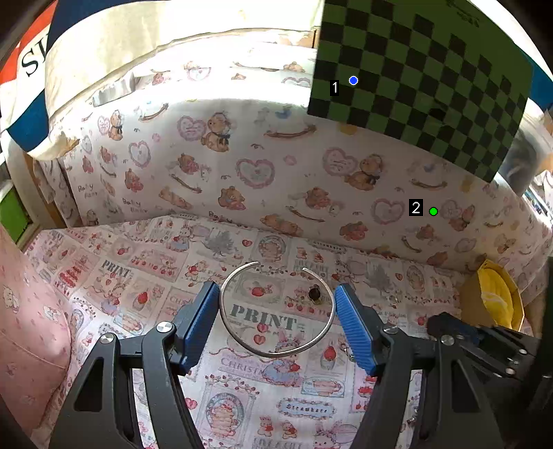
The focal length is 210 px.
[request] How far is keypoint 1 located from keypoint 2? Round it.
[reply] Estimated: 15 cm.
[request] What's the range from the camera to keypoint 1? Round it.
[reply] 10 cm or so.
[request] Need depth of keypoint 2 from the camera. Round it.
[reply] Somewhere near 17 cm.
